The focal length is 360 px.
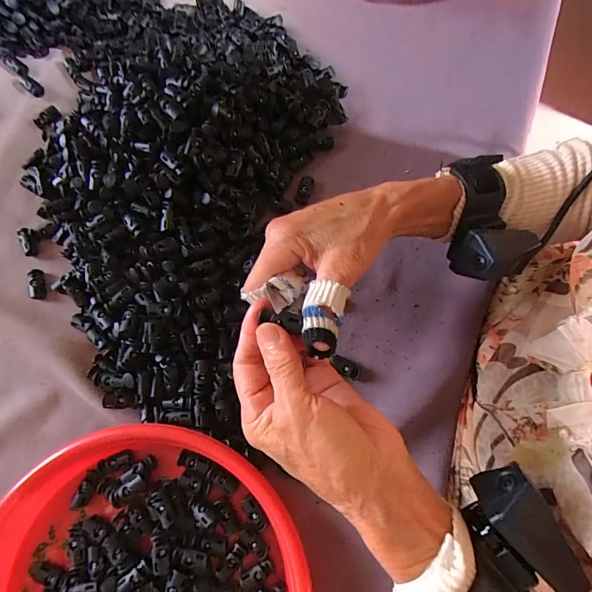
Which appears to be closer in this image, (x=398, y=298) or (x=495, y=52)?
(x=398, y=298)

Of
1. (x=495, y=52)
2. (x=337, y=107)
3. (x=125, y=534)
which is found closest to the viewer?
(x=125, y=534)

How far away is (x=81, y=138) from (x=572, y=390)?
44.6 centimetres

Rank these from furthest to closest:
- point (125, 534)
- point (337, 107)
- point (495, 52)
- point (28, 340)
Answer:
point (495, 52) > point (337, 107) > point (28, 340) > point (125, 534)

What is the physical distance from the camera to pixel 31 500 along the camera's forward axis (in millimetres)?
285

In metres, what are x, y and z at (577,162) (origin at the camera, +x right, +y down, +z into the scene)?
(0.220, -0.104, 0.284)

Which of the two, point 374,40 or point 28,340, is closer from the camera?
point 28,340

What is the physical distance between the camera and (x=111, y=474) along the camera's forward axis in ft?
0.984

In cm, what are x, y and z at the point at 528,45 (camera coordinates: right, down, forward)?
(25.9, -27.9, 40.4)

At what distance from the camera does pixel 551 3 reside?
0.417m

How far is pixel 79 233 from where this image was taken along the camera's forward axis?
0.324 meters

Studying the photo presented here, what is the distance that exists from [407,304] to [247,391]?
0.622 feet

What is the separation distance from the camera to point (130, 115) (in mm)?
325

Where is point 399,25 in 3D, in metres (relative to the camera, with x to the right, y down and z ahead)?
(0.117, -0.306, 0.410)

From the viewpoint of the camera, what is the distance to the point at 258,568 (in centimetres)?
28.3

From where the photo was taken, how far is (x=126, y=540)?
280 mm

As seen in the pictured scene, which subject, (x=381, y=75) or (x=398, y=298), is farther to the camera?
(x=381, y=75)

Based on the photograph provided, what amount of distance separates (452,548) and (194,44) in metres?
0.447

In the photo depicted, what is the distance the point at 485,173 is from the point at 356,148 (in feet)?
0.504

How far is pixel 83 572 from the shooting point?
281mm

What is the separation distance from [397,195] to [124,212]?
23.2cm

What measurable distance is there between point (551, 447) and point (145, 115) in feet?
1.359

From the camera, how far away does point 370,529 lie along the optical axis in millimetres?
182
